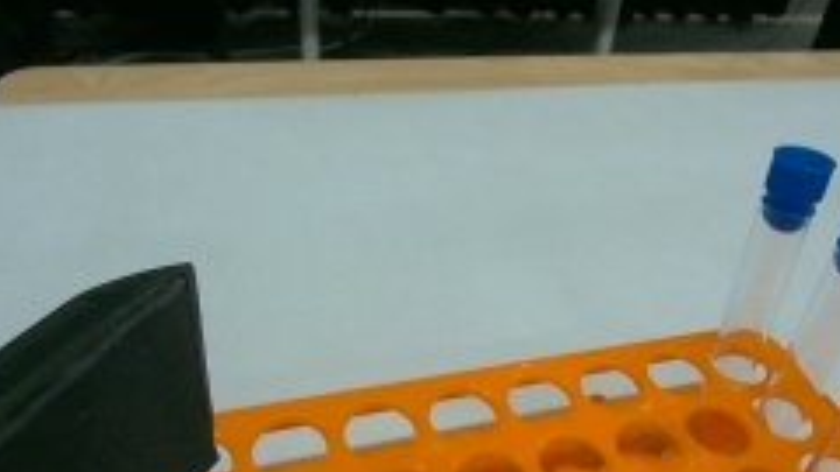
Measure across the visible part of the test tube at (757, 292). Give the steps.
Physical size ≈ 7.1 cm
Edge pixels: (730, 374), (807, 149)
Size in the image = √((807 − 730)² + (374 − 149)²) = 238 px
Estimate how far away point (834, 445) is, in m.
0.20
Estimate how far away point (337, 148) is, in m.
0.41
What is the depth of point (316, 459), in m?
0.18
